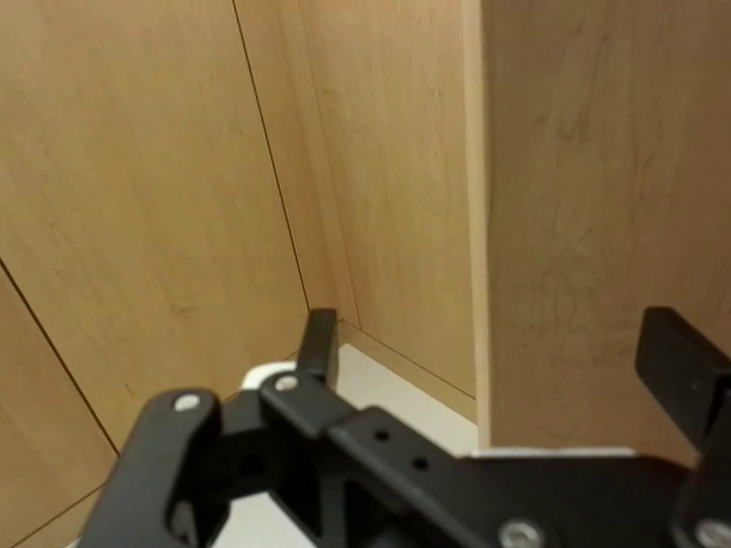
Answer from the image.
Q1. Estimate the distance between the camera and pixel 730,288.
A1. The depth of pixel 730,288 is 16.0 inches.

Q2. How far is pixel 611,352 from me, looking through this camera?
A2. Measured from the camera, pixel 611,352 is 15.3 inches away.

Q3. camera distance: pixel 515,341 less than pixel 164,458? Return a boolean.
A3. false

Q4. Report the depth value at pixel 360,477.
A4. By my estimate, pixel 360,477 is 3.4 inches from the camera.

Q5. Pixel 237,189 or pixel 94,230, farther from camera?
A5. Of the pair pixel 237,189 and pixel 94,230, the one farther out is pixel 237,189.

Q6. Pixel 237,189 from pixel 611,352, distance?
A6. distance from pixel 237,189 to pixel 611,352 is roughly 26.6 inches

